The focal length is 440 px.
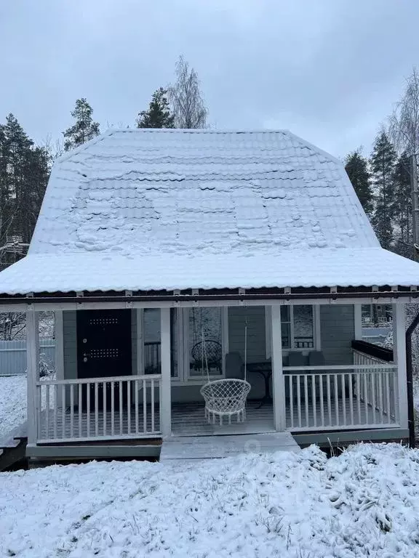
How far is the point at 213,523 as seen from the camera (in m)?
4.36

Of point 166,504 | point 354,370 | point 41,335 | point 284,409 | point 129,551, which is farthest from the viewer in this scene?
point 41,335

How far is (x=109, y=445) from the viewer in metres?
6.92

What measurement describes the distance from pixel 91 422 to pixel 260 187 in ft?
19.1

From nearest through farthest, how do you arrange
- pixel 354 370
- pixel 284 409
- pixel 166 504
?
pixel 166 504
pixel 284 409
pixel 354 370

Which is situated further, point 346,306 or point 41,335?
point 41,335

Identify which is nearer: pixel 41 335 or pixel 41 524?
pixel 41 524

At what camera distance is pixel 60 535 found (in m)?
4.29

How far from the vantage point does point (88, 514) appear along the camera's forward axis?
4.62 m

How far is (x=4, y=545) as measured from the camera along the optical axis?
13.7 ft

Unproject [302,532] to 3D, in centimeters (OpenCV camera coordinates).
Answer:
(87, 239, 412)

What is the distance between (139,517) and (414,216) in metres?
19.2

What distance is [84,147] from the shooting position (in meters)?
10.1

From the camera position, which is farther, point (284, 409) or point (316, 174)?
point (316, 174)

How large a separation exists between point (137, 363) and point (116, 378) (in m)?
1.85

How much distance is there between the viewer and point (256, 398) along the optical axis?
28.8ft

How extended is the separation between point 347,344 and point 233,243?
10.9 feet

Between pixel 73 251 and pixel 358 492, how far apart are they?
233 inches

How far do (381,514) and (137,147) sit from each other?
344 inches

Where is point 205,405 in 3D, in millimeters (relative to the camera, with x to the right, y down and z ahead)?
(-71, 2257, 7793)

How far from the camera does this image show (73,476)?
18.9 feet

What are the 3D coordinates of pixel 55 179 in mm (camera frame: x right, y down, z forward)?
(-3241, -2092, 9234)

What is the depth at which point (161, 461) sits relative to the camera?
6137mm
